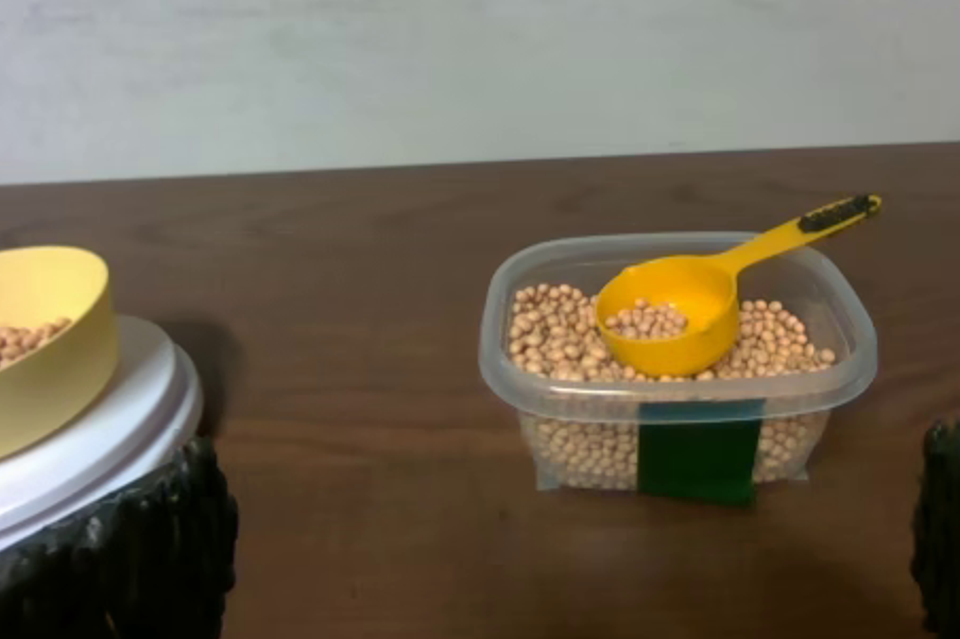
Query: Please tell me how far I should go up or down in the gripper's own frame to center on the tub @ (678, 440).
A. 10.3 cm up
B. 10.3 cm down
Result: B
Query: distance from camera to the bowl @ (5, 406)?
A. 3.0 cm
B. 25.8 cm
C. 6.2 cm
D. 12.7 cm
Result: B
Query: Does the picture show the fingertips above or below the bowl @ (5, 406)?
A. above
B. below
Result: B
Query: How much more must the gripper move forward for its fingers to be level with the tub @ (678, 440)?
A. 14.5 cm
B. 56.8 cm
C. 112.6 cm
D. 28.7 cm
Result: A
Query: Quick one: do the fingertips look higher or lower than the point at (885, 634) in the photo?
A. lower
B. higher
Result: B
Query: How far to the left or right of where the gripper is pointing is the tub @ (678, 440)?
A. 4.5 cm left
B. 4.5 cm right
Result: B
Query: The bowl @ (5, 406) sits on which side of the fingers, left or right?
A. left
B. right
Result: A
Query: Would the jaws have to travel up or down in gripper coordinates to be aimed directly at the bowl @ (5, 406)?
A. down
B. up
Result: A
